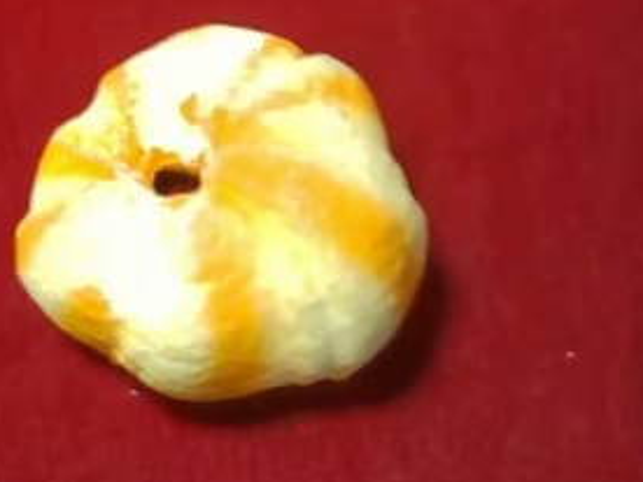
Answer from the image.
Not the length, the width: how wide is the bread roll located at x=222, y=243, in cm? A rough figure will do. About 11 centimeters.
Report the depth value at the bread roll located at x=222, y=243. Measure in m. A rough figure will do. About 0.35 meters.
